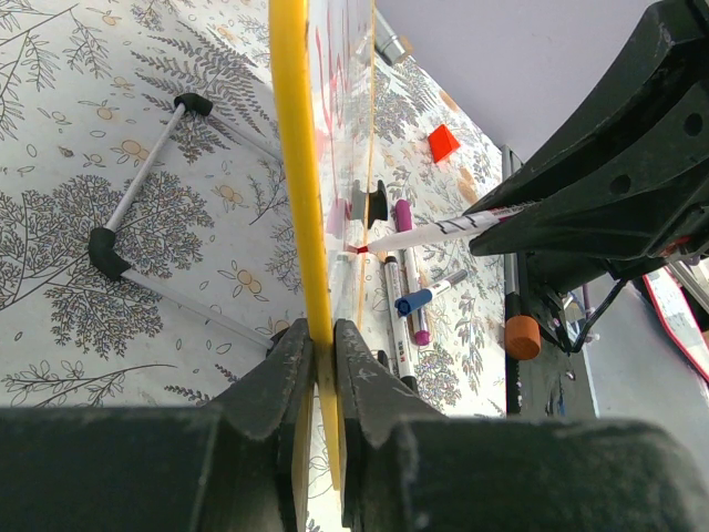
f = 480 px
**Figure out the depth difference between pixel (591, 310) and the closer pixel (677, 22)
Answer in m. No need to be exact.**
I'd say 0.46m.

**Camera distance of pixel (76, 191)? Answer in m. No need to be exact.**
Maybe 0.22m.

**Q: distance between pixel (174, 139) and pixel (591, 310)? Answer in m. No need to be exact.**
Roughly 0.55m.

